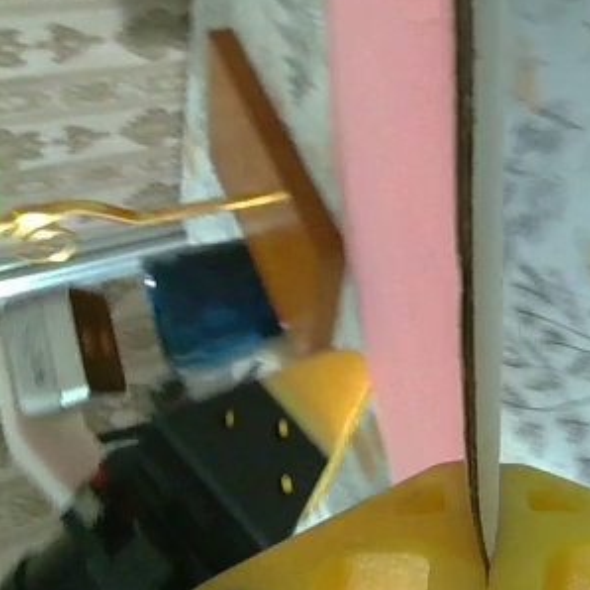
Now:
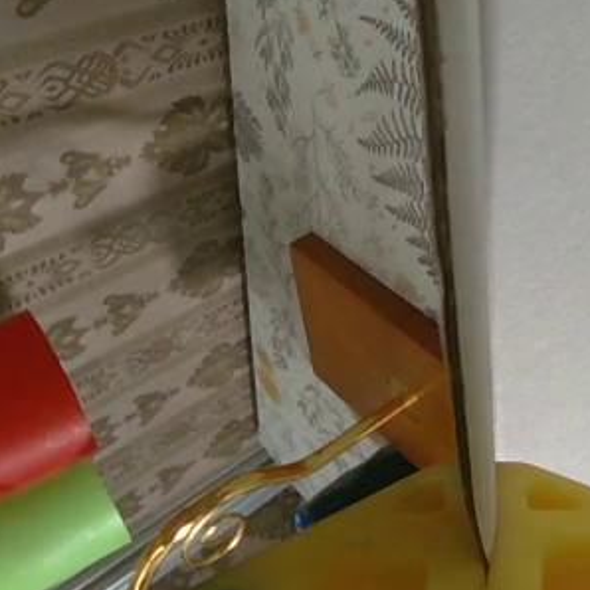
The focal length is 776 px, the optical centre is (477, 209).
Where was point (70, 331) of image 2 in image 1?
[12, 43]
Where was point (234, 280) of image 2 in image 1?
[179, 54]
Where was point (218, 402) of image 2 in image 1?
[147, 161]
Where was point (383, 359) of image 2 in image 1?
[245, 156]
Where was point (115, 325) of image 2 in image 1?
[57, 53]
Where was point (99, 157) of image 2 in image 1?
out of view
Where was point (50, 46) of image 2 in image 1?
out of view
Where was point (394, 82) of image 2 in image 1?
out of view
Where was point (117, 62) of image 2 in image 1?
out of view
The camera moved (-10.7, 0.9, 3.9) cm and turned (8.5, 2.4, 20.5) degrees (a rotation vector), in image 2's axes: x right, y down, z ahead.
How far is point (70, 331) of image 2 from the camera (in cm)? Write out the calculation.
Match in image 1: (12, 43)
Lens distortion: too large to triangulate
Depth by eye ≈ 55.0 cm
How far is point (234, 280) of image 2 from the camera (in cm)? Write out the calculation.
Match in image 1: (179, 54)
Lens distortion: small
Without the rotation = (179, 54) rotated by (-8.5, -2.4, -20.5) degrees = (129, 287)
Shift in x = 129 - 234 = -105 px
Pixels from centre = 129 - 477 = -348 px
Depth = (focal length × move right - pixels from centre × move ahead) / shift = (776 × (-10.7) - (-348) × 3.9) / (-105) = (-8303.2 - (-1357.2)) / (-105) = -6946 / (-105) = 66.2 cm
